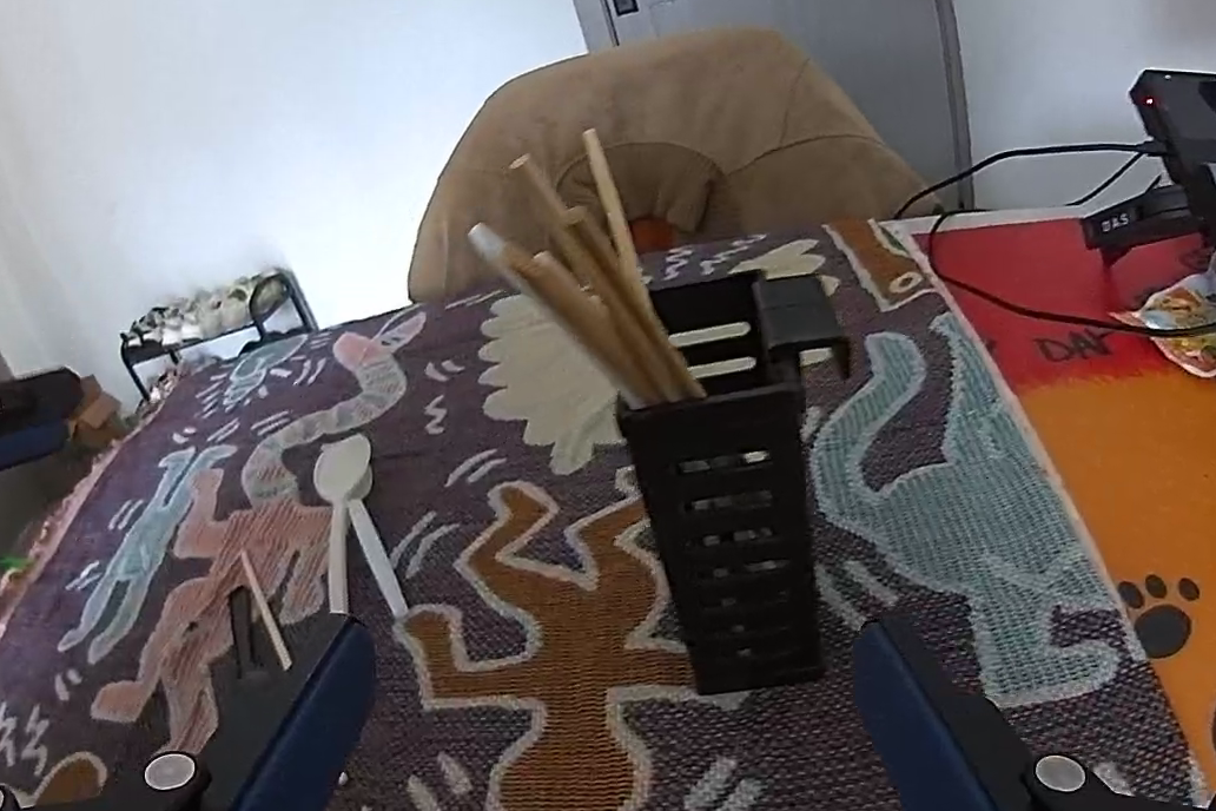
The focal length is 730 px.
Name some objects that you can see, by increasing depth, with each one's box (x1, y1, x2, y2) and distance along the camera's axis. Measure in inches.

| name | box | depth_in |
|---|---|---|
| black plastic basket | [617, 272, 850, 694] | 7.5 |
| white plastic spoon | [313, 442, 369, 614] | 16.0 |
| brown chair | [409, 27, 926, 303] | 26.3 |

